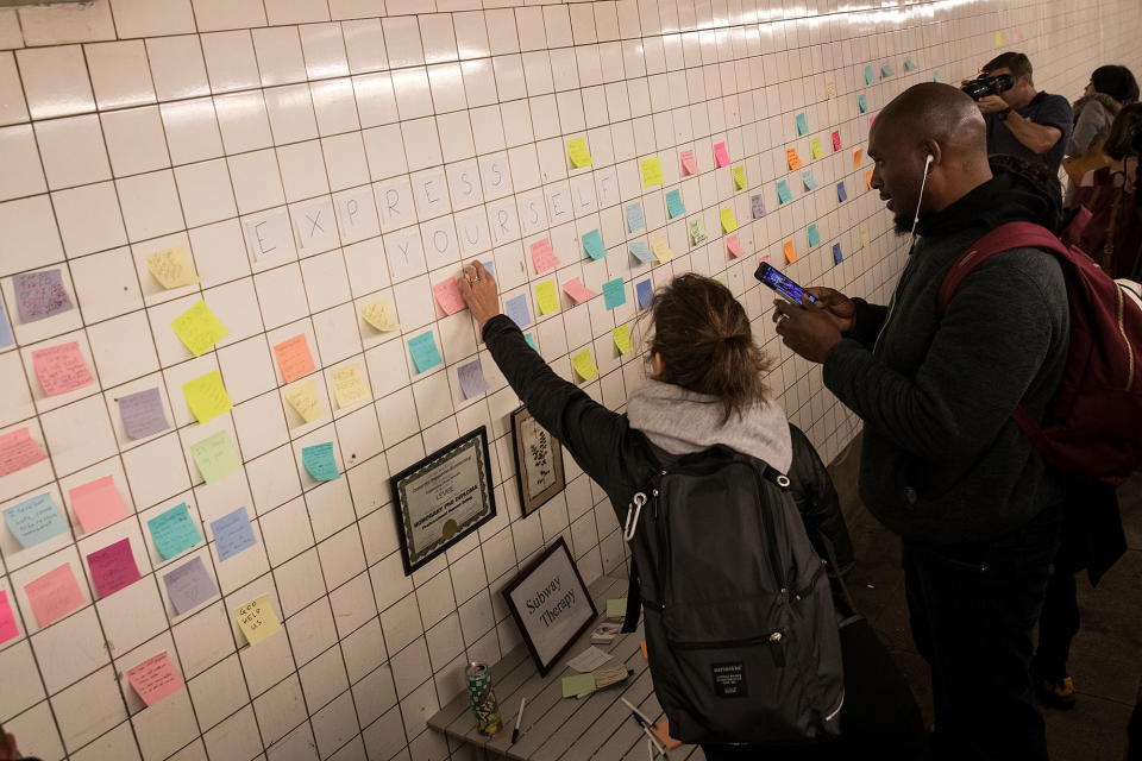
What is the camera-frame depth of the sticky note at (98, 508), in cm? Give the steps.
Opposite edges: (73, 514), (122, 495)
True size parallel to the image plane ≈ 9.6 cm
Size in pixels = √((122 - 73)² + (514 - 495)²) = 53 px
Focal length ≈ 870 px
Depth = focal length · true size / size in pixels = 870 · 9.6 / 53 = 157.6 cm
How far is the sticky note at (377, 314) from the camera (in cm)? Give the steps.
Opposite edges: (361, 316), (396, 316)
True size parallel to the image plane ≈ 8.5 cm
Size in pixels = 396 - 361 = 35 px
Depth = focal length · true size / size in pixels = 870 · 8.5 / 35 = 211.3 cm
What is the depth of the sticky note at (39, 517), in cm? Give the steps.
Opposite edges: (9, 532), (61, 509)
True size parallel to the image plane ≈ 9.8 cm
Size in pixels = √((61 - 9)² + (532 - 509)²) = 57 px
Depth = focal length · true size / size in pixels = 870 · 9.8 / 57 = 149.6 cm
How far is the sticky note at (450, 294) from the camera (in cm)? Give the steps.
Opposite edges: (443, 280), (453, 315)
True size parallel to the image plane ≈ 9.3 cm
Size in pixels = √((453 - 443)² + (315 - 280)²) = 36 px
Depth = focal length · true size / size in pixels = 870 · 9.3 / 36 = 224.8 cm
